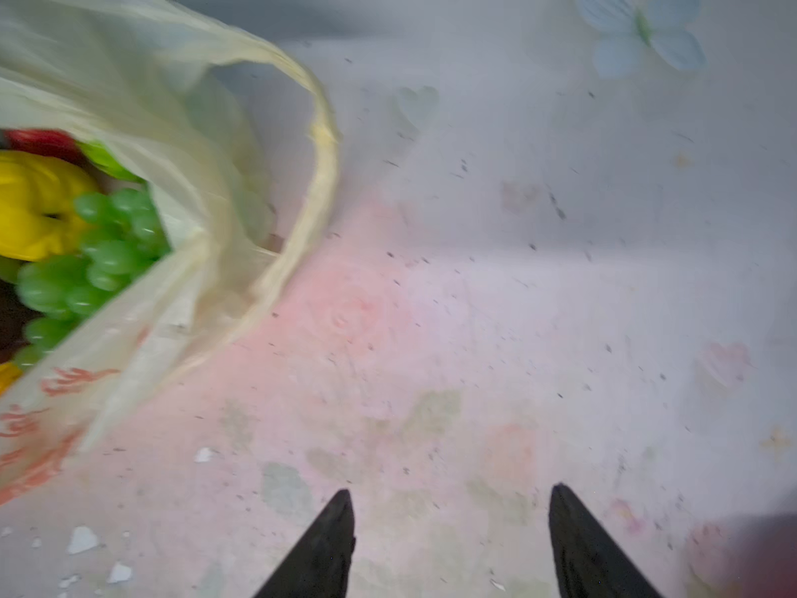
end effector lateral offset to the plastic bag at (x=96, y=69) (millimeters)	left: 144
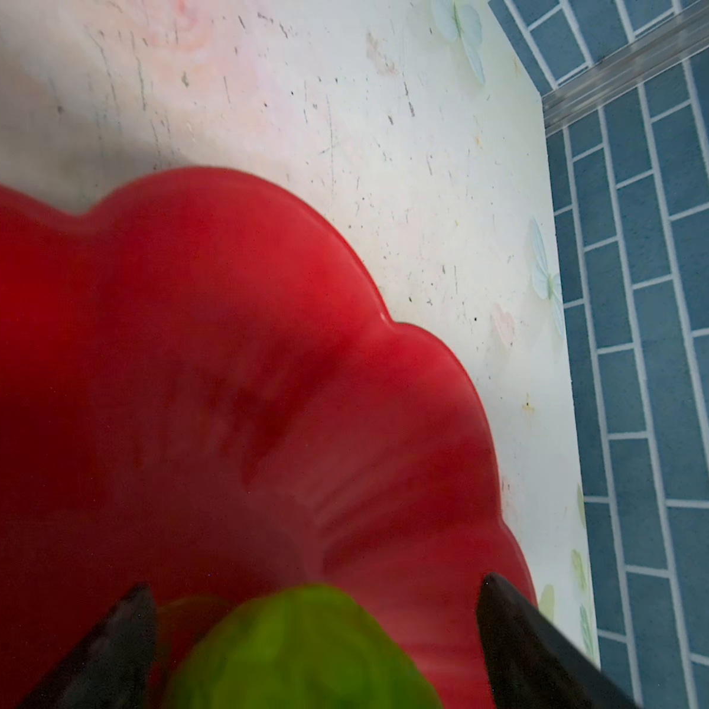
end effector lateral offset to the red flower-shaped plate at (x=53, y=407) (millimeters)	left: 58
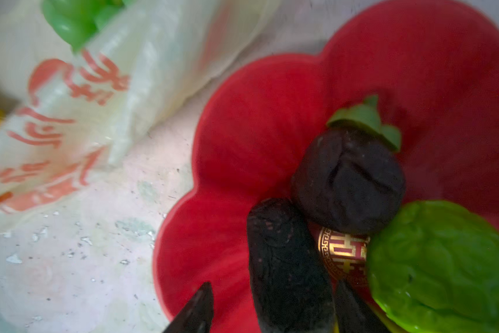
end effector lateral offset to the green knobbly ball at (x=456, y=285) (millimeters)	right: 79
